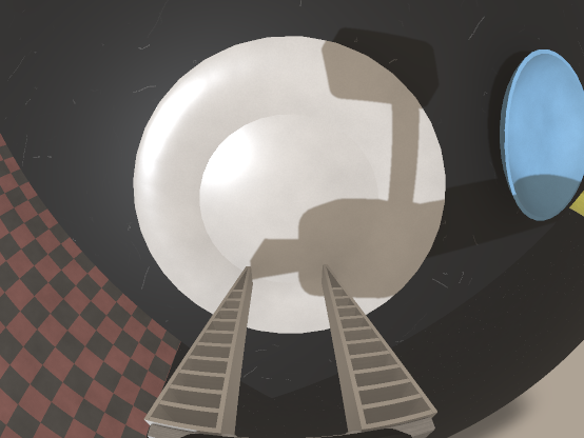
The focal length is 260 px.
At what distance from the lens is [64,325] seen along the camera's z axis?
0.329m

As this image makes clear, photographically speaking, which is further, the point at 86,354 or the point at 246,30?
the point at 86,354

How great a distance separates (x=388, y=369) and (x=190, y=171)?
140 millimetres

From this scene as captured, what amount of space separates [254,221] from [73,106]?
158 mm

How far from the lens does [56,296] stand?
13.63 inches

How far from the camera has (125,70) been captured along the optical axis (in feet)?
0.383

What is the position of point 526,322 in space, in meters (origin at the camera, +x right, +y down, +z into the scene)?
(1.806, 0.769, 1.262)

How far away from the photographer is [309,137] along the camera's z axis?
5.27 inches

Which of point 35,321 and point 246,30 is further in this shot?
point 35,321

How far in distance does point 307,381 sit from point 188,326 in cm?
13.5

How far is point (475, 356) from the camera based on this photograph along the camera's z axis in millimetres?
1361

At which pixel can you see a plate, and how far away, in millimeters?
(289, 180), 143 millimeters

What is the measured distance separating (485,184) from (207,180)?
0.187 meters

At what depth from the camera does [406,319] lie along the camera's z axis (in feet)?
0.637

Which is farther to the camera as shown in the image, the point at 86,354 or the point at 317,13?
the point at 86,354

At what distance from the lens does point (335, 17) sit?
10.9 centimetres

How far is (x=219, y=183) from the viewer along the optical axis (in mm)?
144

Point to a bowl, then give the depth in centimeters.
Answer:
(544,134), 12.3 centimeters

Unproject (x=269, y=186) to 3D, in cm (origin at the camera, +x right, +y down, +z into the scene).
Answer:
(-1.3, -1.8, 14.5)
